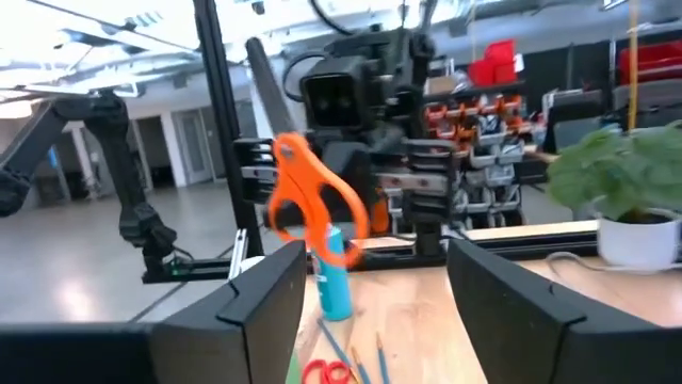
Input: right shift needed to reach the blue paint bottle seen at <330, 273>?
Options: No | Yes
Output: No
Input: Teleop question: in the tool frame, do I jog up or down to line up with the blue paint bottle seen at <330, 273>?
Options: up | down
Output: down
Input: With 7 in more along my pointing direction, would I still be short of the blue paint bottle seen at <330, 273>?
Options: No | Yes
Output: Yes
